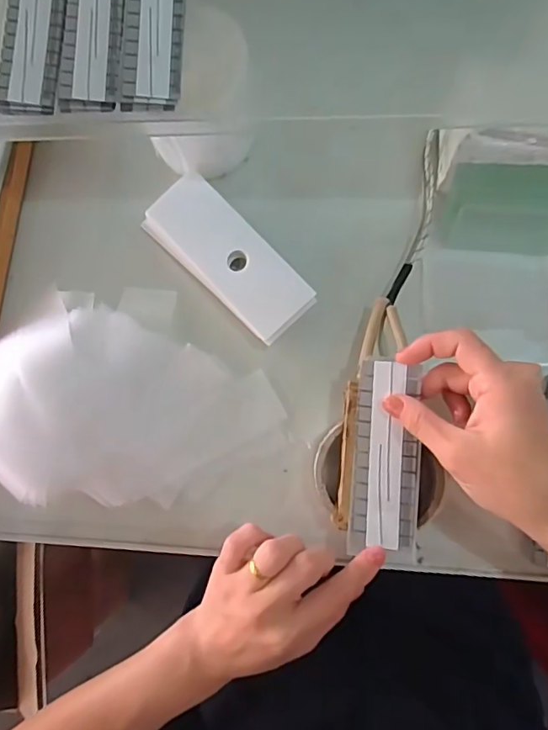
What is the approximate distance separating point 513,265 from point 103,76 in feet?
1.073

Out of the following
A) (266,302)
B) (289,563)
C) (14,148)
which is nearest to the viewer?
(289,563)

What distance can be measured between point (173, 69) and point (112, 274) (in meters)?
0.246

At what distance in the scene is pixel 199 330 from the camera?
0.404 m

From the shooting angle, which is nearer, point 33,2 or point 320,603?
point 320,603

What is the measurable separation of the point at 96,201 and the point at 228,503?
33.9 centimetres

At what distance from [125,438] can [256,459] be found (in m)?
0.103

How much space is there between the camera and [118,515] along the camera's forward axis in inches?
15.32

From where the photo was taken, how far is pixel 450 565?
381 millimetres

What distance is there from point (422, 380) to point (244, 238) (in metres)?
0.169

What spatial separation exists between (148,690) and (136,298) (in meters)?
0.287

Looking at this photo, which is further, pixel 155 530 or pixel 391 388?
pixel 155 530

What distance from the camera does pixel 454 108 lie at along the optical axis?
36.7cm

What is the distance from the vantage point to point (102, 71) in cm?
34.8

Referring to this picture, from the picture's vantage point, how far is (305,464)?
15.47 inches

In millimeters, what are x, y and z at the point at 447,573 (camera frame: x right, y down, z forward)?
(126, 153, 381)

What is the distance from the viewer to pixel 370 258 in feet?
1.384

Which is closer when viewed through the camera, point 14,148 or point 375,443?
point 375,443

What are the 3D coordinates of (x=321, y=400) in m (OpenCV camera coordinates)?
(0.036, 0.028, 0.402)

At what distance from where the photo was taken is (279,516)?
0.392 meters

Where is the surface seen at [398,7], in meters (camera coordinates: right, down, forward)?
(0.086, -0.250, 0.364)

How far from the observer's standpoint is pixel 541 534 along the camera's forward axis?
28.9 cm

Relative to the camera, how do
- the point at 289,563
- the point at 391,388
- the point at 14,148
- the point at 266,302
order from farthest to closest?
the point at 14,148 → the point at 266,302 → the point at 391,388 → the point at 289,563
